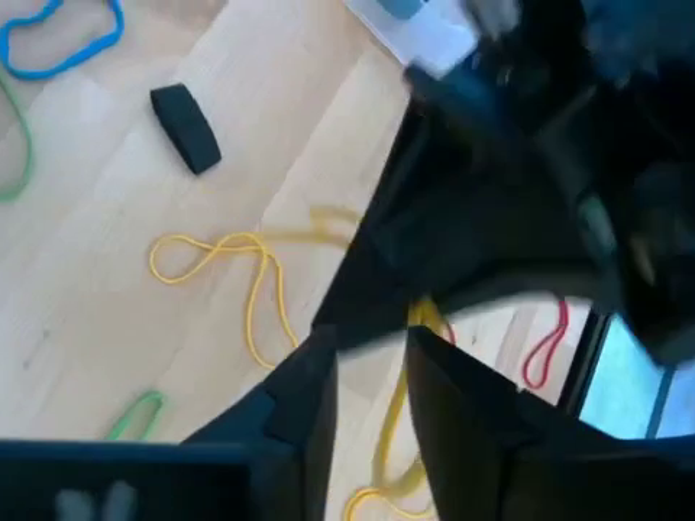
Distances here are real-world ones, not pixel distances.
point (565, 329)–point (403, 291) distance:
37.7 centimetres
nearer to lens (point (262, 213) / point (403, 291)):
Point (403, 291)
point (590, 113) z-depth:
10.4 centimetres
